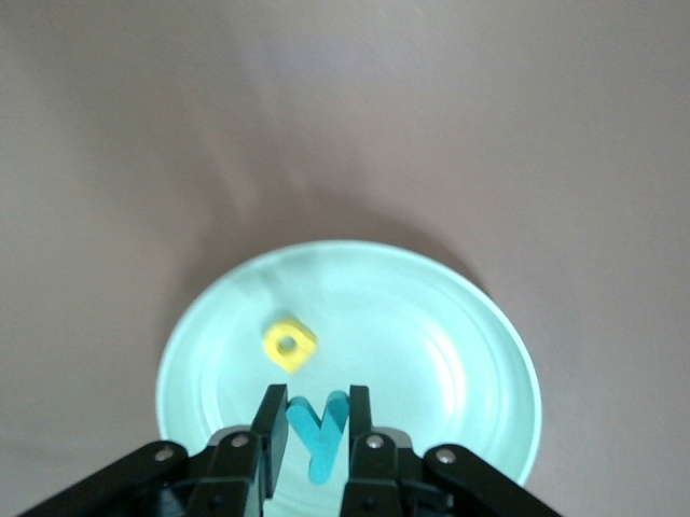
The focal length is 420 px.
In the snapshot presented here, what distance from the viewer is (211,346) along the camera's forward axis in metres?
0.225

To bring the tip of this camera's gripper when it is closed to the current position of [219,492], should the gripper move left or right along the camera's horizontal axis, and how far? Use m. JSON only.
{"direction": "left", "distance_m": 0.017}

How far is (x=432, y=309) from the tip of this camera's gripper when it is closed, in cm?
8.4

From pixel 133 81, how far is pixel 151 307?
4.62 inches

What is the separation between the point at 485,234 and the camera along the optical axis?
0.212m

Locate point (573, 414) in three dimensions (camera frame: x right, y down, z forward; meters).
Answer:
(0.130, 0.089, 0.238)

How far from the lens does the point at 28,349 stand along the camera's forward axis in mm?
243

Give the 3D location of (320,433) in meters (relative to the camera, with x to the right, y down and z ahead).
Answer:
(-0.010, 0.062, 0.148)

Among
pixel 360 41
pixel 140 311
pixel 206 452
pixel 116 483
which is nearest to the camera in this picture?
pixel 116 483

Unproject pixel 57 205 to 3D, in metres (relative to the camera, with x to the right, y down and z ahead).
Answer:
(-0.153, -0.029, 0.218)

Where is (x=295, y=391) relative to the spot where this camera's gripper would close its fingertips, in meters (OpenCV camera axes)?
(-0.019, 0.015, 0.073)

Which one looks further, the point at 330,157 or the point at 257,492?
the point at 330,157

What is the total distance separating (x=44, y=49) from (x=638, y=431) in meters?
0.374

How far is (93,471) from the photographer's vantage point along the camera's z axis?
26.5cm

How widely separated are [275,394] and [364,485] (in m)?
0.064

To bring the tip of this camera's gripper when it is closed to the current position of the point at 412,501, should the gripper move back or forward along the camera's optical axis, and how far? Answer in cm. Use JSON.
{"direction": "back", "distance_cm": 5.7}

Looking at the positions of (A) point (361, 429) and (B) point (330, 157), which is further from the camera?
(B) point (330, 157)

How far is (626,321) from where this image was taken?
22.2 centimetres

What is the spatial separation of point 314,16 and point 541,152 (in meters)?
0.124

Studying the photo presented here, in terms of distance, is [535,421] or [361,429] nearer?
[361,429]

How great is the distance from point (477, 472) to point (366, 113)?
0.157m

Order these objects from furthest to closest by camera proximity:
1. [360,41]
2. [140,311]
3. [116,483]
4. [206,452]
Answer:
[140,311]
[360,41]
[206,452]
[116,483]

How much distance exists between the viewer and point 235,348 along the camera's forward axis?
23.0 centimetres

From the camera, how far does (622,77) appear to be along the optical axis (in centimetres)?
18.9

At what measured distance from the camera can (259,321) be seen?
8.84 inches

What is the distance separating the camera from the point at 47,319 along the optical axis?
0.237 meters

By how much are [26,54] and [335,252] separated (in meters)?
0.176
